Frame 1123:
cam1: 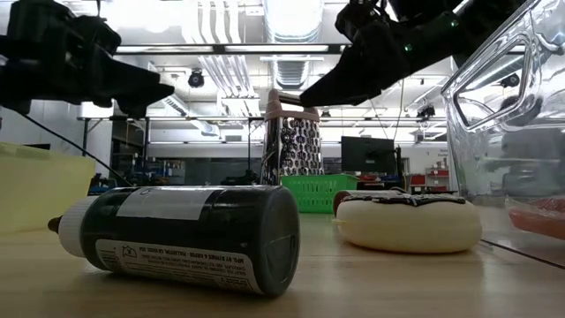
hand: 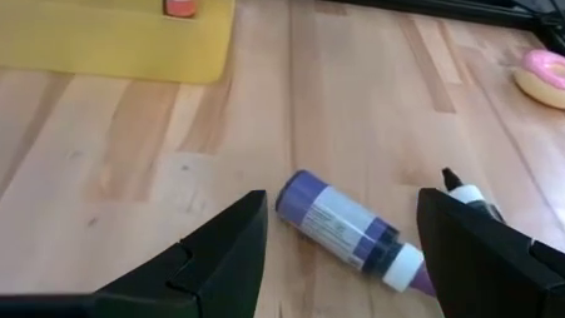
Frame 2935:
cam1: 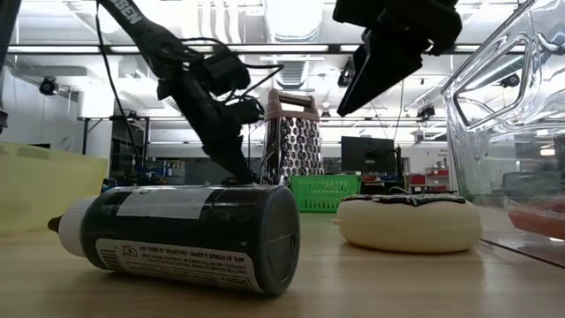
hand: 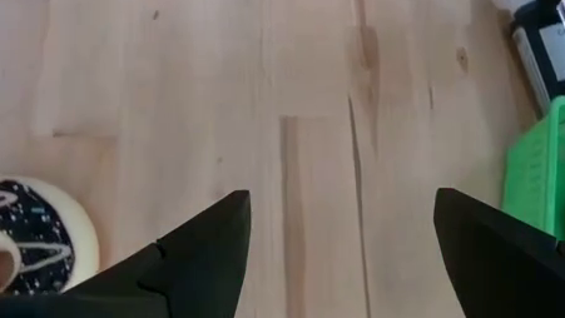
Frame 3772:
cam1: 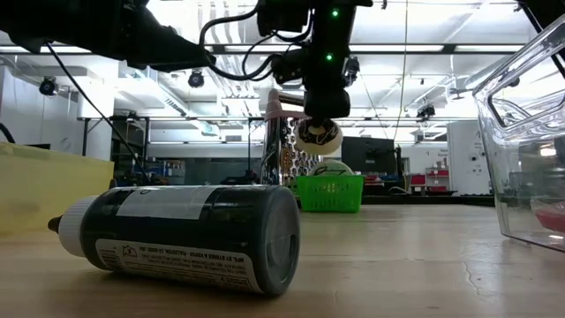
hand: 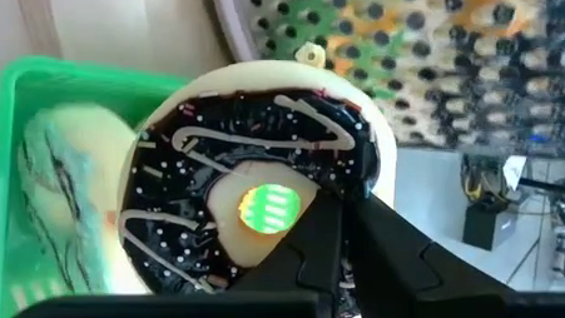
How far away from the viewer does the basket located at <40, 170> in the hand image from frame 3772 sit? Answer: The camera sees the basket located at <40, 170> in the hand image from frame 3772 at a depth of 0.149m.
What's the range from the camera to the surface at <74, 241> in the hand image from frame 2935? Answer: The distance from the camera to the surface at <74, 241> in the hand image from frame 2935 is 0.187m.
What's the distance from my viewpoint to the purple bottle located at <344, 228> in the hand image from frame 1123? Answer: From where the picture was taken, the purple bottle located at <344, 228> in the hand image from frame 1123 is about 0.247m away.
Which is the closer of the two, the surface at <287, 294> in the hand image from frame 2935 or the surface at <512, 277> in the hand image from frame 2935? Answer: Comparing the surface at <287, 294> in the hand image from frame 2935 and the surface at <512, 277> in the hand image from frame 2935, the smaller distance from the camera belongs to the surface at <512, 277> in the hand image from frame 2935.
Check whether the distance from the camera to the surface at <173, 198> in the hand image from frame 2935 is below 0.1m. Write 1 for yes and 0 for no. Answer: 0
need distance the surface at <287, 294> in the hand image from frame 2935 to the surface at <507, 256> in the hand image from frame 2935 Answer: Measured in 3D, the distance from the surface at <287, 294> in the hand image from frame 2935 to the surface at <507, 256> in the hand image from frame 2935 is 0.161m.
